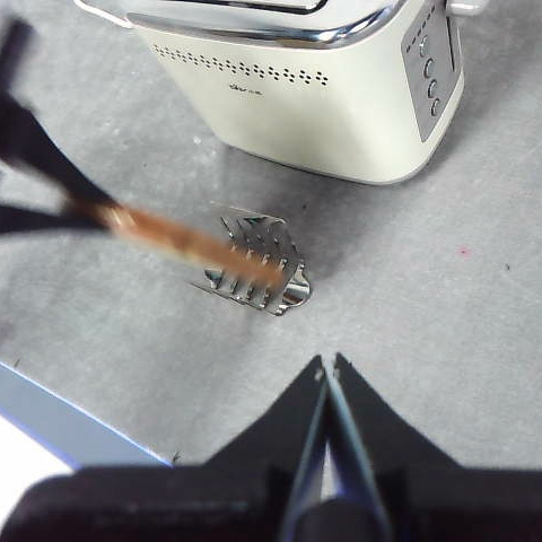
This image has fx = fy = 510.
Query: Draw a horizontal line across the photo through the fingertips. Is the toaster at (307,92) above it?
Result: yes
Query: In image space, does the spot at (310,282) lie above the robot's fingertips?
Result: yes
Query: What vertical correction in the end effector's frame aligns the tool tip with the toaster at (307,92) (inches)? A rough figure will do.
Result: up 2
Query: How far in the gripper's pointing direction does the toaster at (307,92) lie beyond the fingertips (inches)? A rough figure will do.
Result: 11
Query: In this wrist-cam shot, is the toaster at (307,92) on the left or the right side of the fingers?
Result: left
